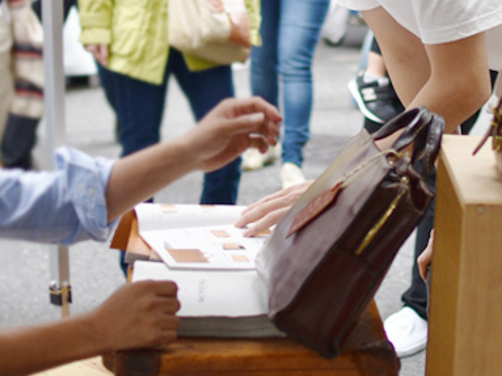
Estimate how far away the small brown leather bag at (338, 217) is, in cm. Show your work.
Edges: (422, 108), (280, 332)
True size ≈ 38.3 cm
Apparent size = sqrt((422 - 280)^2 + (332 - 108)^2) = 265 px
Focal length ≈ 1150 px
Distance = focal length * true size / apparent size = 1150 * 38.3 / 265 = 166.2 cm
